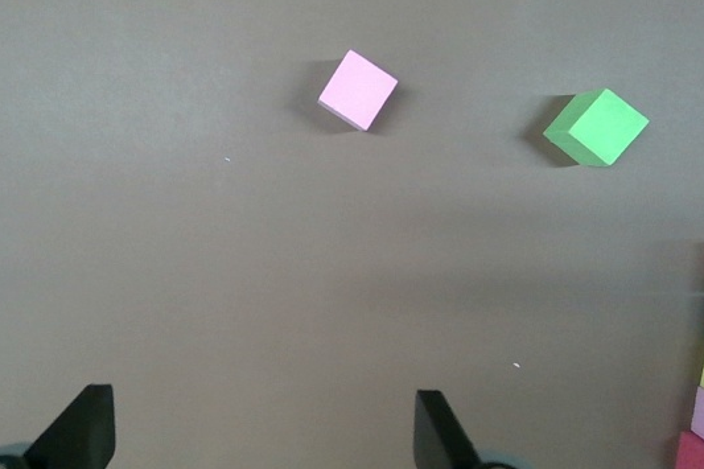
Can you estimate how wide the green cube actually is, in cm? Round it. around 8 cm
